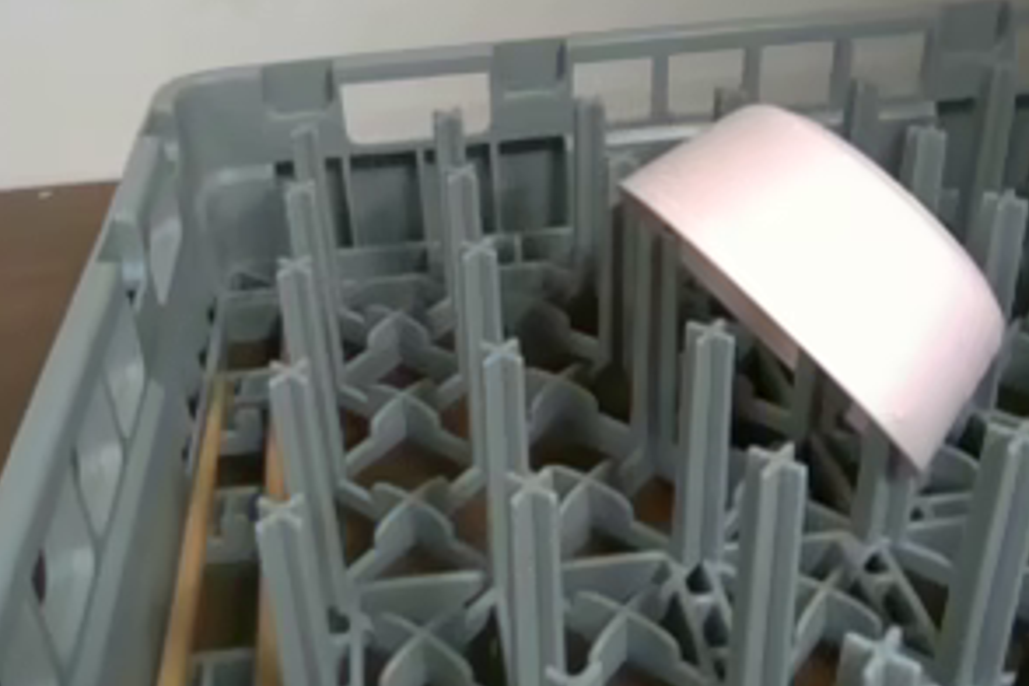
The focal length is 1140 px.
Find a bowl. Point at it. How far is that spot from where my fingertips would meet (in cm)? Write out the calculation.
Where the fingertips would meet: pixel (446, 668), depth: about 9.5 cm
Bowl: pixel (827, 274), depth: about 29.2 cm
Ahead = object depth - fingertip depth = 29.2 - 9.5 = 19.7 cm
Right of the fingertips: about 9.8 cm
Down from the fingertips: about -2.9 cm
Straight-line distance = sqrt(ahead^2 + right^2 + down^2) = sqrt(19.7^2 + 9.8^2 + (-2.9)^2) = 22.2 cm
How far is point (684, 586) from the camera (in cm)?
32.1
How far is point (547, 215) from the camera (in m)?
0.51
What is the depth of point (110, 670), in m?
0.26
